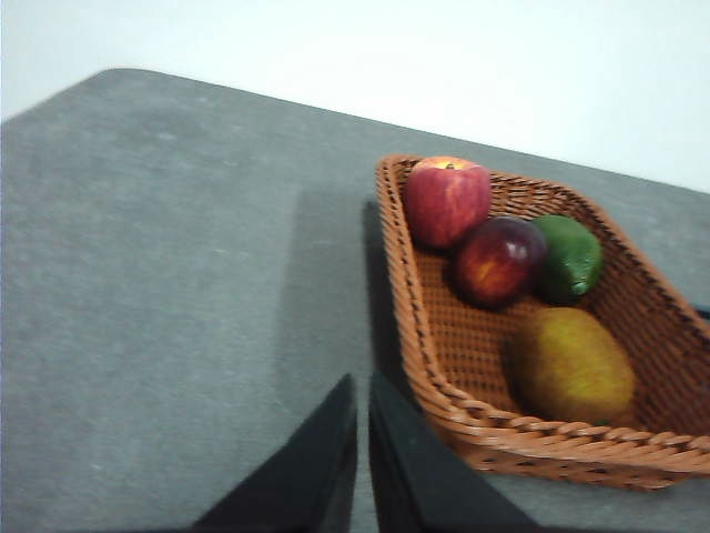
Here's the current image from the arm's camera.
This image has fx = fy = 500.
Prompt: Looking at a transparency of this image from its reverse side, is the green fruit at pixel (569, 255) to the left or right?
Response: Left.

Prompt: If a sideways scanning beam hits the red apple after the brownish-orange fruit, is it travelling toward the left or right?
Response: Left.

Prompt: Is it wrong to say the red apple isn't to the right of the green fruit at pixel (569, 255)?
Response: No.

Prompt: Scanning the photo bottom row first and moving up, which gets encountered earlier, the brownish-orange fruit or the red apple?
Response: The brownish-orange fruit.

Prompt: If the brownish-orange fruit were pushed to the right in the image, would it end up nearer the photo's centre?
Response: No.

